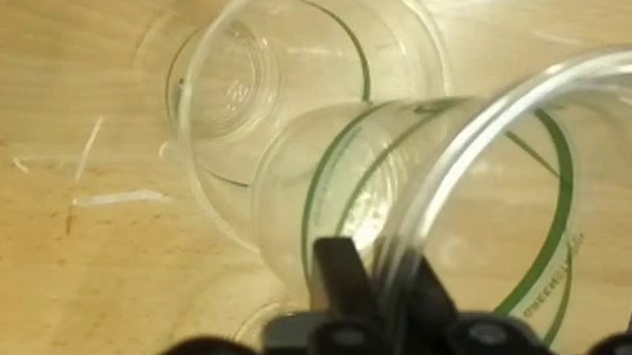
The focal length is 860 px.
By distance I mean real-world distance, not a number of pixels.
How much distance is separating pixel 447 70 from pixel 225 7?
0.12 meters

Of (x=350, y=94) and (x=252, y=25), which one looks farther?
(x=350, y=94)

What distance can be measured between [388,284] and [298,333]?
0.089ft

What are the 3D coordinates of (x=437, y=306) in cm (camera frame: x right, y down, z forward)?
(2.0, 2.1, 14.3)

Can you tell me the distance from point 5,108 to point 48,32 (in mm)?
34

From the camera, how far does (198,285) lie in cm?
39.0

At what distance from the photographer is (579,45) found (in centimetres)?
45.2

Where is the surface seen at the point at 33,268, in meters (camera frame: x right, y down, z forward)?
(-0.120, 0.038, 0.353)

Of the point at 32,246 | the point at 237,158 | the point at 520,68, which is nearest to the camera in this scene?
the point at 32,246

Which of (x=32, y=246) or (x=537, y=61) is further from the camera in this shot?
(x=537, y=61)

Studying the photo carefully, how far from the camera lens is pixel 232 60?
37.2cm

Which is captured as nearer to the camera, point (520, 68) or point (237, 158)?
point (237, 158)

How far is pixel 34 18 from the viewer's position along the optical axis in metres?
0.33

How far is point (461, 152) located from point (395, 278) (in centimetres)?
2.8

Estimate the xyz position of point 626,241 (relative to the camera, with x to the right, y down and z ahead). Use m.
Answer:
(0.173, 0.037, 0.500)

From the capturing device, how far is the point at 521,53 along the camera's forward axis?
43.7 centimetres

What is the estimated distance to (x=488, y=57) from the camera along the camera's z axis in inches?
16.94

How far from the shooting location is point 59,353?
0.37 meters

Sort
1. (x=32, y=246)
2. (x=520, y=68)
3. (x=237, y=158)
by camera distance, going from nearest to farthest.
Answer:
(x=32, y=246), (x=237, y=158), (x=520, y=68)

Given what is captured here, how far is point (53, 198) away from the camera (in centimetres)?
35.1

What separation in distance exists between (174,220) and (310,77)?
8.8 centimetres

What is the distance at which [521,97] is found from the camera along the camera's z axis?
0.17 m

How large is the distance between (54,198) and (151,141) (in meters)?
0.05
